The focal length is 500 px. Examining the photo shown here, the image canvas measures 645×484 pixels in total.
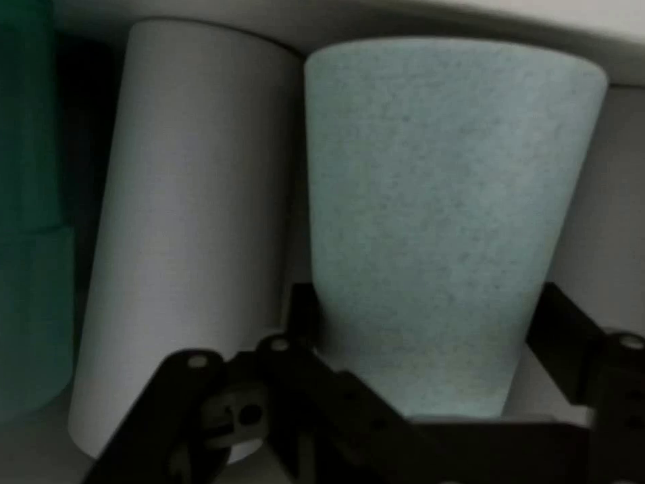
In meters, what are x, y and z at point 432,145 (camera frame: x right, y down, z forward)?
(0.026, -0.022, 0.115)

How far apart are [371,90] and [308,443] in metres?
0.079

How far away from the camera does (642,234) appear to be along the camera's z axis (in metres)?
0.182

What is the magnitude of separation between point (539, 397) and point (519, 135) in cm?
12.3

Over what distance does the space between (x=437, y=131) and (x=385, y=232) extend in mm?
28

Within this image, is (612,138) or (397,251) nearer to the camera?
(397,251)

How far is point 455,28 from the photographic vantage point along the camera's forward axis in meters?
0.137

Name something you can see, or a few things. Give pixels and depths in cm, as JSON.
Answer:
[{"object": "greenish cup", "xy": [435, 203], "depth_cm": 12.0}, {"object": "plain white cup", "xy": [185, 222], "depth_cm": 18.6}]

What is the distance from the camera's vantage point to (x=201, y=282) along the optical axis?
0.187 m

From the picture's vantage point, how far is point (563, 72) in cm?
11.1

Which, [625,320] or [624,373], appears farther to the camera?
[625,320]

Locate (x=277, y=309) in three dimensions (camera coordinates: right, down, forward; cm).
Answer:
(-2.0, 2.9, 21.7)

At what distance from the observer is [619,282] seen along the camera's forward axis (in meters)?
0.184

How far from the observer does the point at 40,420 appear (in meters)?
0.228

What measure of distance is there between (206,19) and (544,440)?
0.163 metres

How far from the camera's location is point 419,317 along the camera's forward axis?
0.432ft

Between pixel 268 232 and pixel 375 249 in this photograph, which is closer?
pixel 375 249

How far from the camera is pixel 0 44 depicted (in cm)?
15.6
